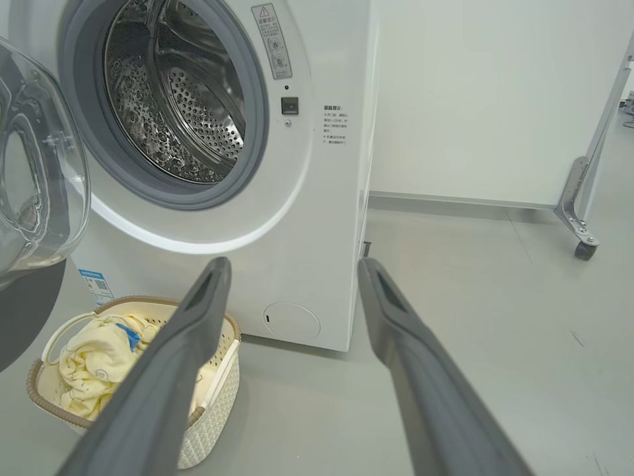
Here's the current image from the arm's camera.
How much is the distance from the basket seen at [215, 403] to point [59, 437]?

0.317 metres

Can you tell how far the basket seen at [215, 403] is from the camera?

0.421 metres

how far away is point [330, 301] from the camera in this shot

0.553 metres

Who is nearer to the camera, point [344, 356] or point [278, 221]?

point [278, 221]

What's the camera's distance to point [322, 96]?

0.393 metres

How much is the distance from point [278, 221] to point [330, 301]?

0.170 metres

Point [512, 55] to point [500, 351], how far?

0.717 metres

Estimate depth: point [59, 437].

0.466 metres

